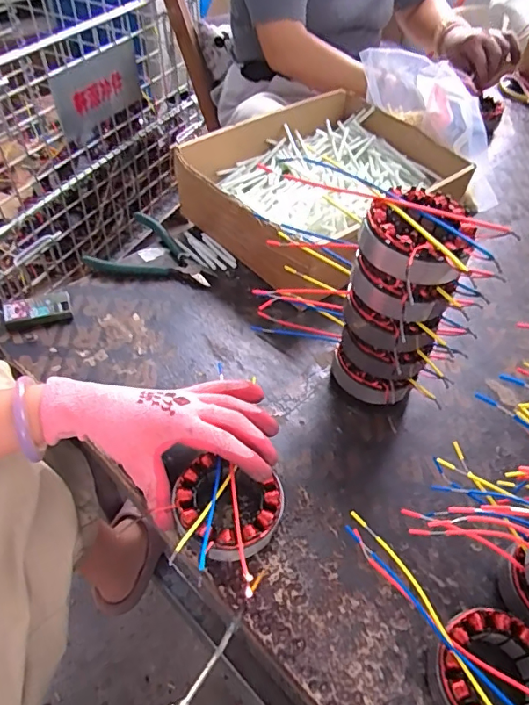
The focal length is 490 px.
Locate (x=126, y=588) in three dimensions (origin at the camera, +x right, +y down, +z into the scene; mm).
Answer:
(-205, 354, 708)

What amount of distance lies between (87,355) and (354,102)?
20.93 inches

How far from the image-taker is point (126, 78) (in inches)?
43.00

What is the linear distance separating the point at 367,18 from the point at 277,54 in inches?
8.30

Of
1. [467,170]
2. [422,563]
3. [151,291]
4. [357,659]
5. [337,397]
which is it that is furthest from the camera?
[467,170]

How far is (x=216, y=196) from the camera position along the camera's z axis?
585 millimetres

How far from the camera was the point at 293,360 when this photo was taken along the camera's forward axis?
1.749 ft

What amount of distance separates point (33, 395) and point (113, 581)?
43.5 cm

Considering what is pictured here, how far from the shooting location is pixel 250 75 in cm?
104.0

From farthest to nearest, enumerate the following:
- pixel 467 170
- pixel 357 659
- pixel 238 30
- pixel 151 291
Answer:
pixel 238 30, pixel 467 170, pixel 151 291, pixel 357 659

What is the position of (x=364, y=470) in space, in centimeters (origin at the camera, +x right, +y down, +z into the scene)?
(9.3, 11.1, 44.9)

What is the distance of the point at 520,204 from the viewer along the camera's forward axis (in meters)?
0.767

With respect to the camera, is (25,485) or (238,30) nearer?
(25,485)

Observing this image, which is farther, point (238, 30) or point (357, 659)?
point (238, 30)

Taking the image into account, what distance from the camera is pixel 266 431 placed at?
0.422 m

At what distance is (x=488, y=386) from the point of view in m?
0.533

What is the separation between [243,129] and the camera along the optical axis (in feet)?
2.175

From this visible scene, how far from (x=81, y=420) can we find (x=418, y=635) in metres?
0.308

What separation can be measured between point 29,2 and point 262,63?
0.957m

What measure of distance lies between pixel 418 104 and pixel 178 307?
0.460 m

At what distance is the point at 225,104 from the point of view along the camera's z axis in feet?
3.569

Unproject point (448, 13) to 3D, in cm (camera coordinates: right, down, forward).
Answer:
(36.9, -67.2, 104.5)
